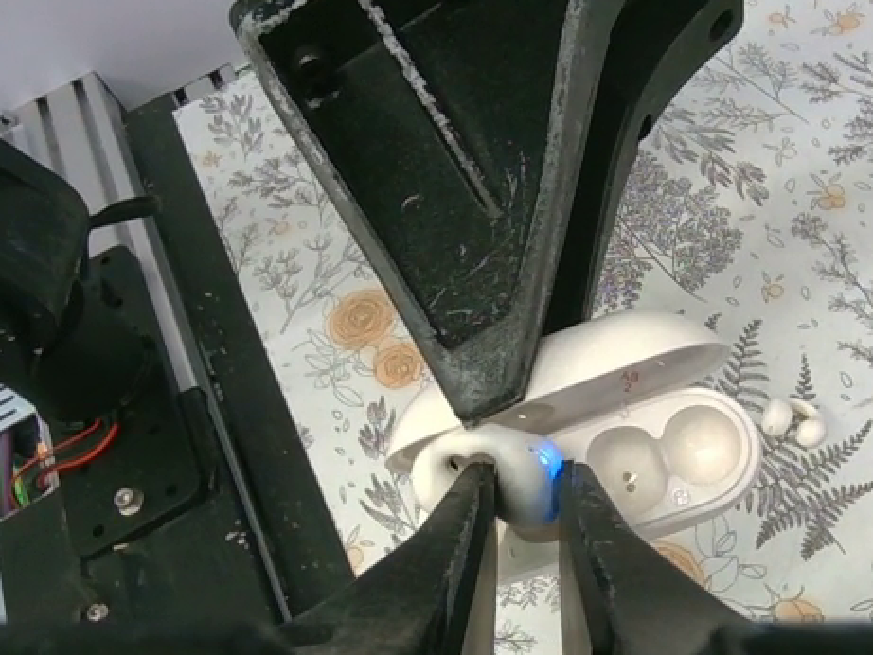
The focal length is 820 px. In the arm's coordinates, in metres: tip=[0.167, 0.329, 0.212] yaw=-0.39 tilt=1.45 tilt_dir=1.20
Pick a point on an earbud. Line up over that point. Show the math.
Earbud: at (525, 457)
Spot straight below the gripper: (526, 482)
Offset right in the picture ≈ 0.002 m
Offset up in the picture ≈ 0.001 m
Picture right, in the arm's axes = (cos(yaw), sin(yaw)) = (cos(-0.39), sin(-0.39)) = (0.925, -0.380)
Picture up, in the arm's axes = (-sin(yaw), cos(yaw)) = (0.380, 0.925)
Move = offset right * picture right + offset up * picture up = 0.002 * (0.925, -0.380) + 0.001 * (0.380, 0.925) = (0.002, 0.000) m
New position = tip + move = (0.167, 0.329) + (0.002, 0.000) = (0.169, 0.329) m
Distance to move = sqrt(0.002^2 + 0.000^2) = 0.002 m
Lined up already (within 0.02 m)? 0.002 < 0.02, so yes
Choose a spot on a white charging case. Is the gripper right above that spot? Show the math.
White charging case: at (665, 438)
Spot straight below the gripper: (526, 482)
Offset right in the picture ≈ 0.025 m
Offset up in the picture ≈ 0.009 m
Picture right, in the arm's axes = (cos(yaw), sin(yaw)) = (cos(-0.39), sin(-0.39)) = (0.925, -0.380)
Picture up, in the arm's axes = (-sin(yaw), cos(yaw)) = (0.380, 0.925)
Move = offset right * picture right + offset up * picture up = 0.025 * (0.925, -0.380) + 0.009 * (0.380, 0.925) = (0.027, -0.001) m
New position = tip + move = (0.167, 0.329) + (0.027, -0.001) = (0.194, 0.328) m
Distance to move = sqrt(0.027^2 + (-0.001)^2) = 0.027 m
Lined up (within 0.02 m)? 0.027 >= 0.02, so no
